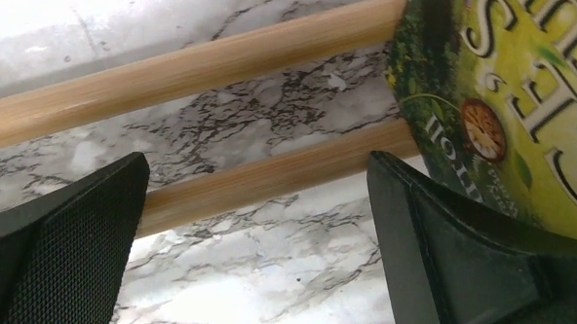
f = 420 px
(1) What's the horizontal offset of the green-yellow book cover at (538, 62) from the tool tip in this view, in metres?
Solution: Right 0.058 m.
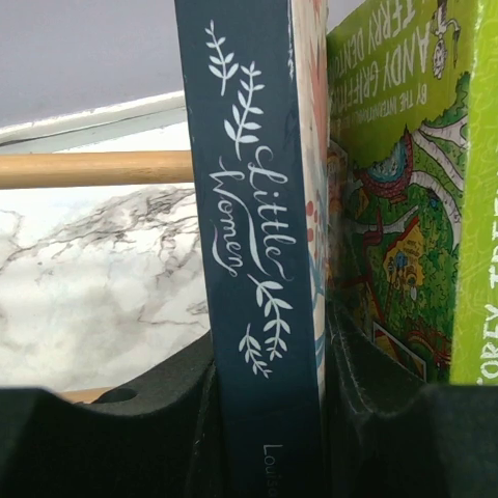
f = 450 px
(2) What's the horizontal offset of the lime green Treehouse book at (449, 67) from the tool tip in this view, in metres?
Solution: Right 0.036 m.
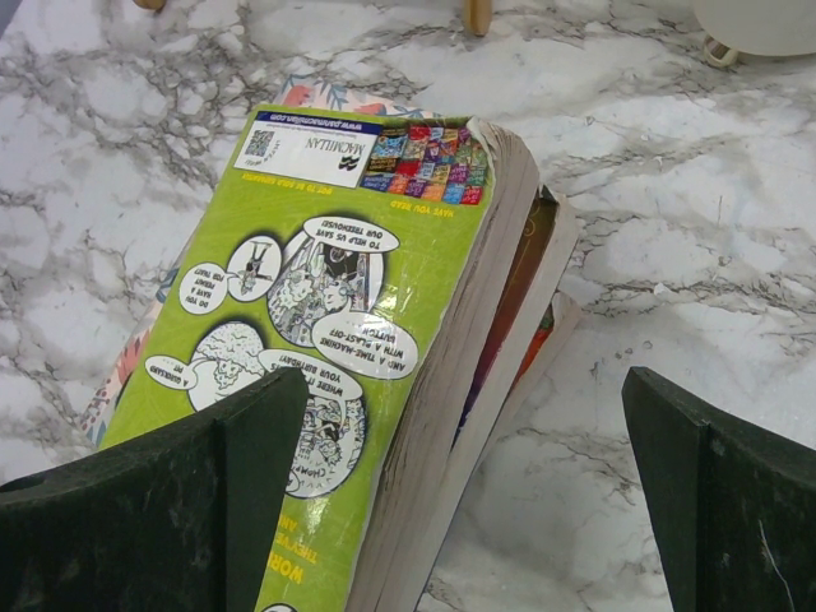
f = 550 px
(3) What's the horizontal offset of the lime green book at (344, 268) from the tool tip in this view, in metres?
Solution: Left 0.042 m.
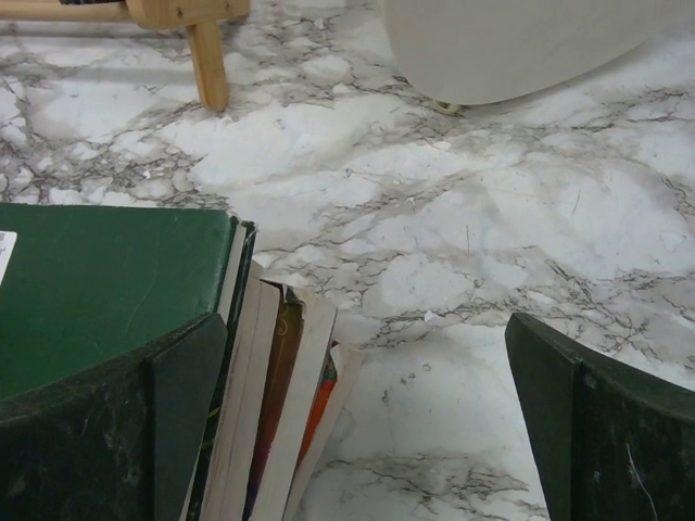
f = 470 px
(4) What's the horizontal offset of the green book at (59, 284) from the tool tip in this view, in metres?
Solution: Left 0.115 m.
